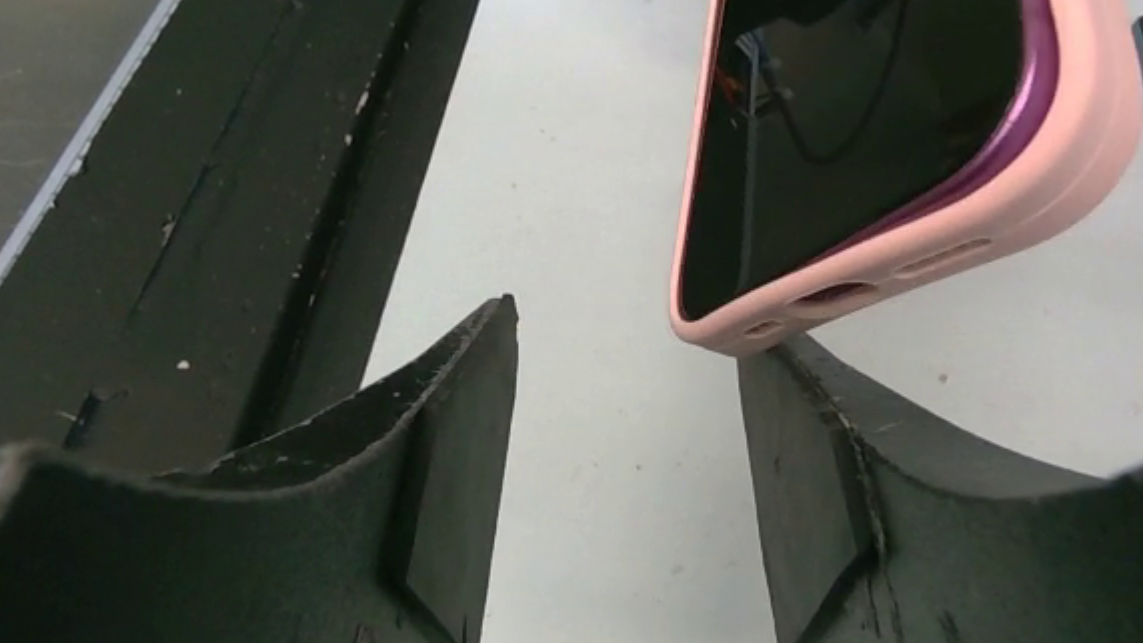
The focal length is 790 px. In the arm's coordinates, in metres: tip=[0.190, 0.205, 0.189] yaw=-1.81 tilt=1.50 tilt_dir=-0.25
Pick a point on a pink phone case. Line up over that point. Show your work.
Pink phone case: at (1069, 165)
Where the gripper would land: (577, 544)
Gap right in the image ≈ 0.036 m
Gap up in the image ≈ -0.023 m (as if seen from straight overhead; perspective puts the point's pixel above the landing spot)
Image right, in the arm's axes = (cos(yaw), sin(yaw)) = (cos(-1.81), sin(-1.81)) = (-0.237, -0.972)
Image up, in the arm's axes = (-sin(yaw), cos(yaw)) = (0.972, -0.237)
Move = gap right × image right + gap up × image up = 0.036 × (-0.237, -0.972) + (-0.023) × (0.972, -0.237) = (-0.031, -0.030) m
Goal = tip + move = (0.190, 0.205) + (-0.031, -0.030) = (0.159, 0.175) m
Length of the move = √((-0.031)² + (-0.030)²) = 0.043 m
Already lined up (within 0.02 m)? 0.043 ≥ 0.02, so no
